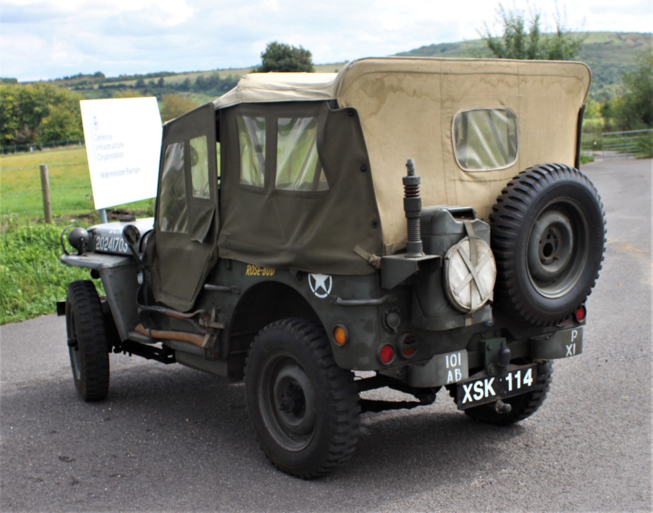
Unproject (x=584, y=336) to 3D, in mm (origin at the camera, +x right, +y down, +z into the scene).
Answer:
(2593, 806, 7211)

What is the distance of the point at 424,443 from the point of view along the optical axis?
485cm

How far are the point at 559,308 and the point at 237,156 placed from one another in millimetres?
2206

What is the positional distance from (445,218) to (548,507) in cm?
163

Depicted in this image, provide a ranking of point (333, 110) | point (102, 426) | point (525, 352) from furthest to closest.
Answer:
point (102, 426)
point (525, 352)
point (333, 110)

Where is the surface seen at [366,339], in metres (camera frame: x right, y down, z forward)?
(0.22, 0.45, 3.87)

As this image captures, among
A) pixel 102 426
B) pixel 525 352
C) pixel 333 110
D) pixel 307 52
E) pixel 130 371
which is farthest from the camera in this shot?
pixel 307 52

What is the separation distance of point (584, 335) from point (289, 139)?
4476 millimetres

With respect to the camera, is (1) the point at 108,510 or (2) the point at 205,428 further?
(2) the point at 205,428

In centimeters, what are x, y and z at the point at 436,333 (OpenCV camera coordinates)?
(62, 44, 407)

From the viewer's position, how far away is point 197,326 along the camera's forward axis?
5.11m

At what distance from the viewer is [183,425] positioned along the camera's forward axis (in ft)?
17.9

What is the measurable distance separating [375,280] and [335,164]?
673 millimetres

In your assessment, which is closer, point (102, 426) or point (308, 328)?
point (308, 328)

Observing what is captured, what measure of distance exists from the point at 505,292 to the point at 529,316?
0.23 metres

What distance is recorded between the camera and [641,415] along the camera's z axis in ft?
16.8

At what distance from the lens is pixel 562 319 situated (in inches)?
172

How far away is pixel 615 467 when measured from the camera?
4297 mm

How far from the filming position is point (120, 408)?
591cm

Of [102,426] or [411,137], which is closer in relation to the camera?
[411,137]

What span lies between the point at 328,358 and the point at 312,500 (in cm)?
80

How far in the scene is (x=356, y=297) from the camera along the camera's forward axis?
3.90 metres

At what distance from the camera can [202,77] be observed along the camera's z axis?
220 feet
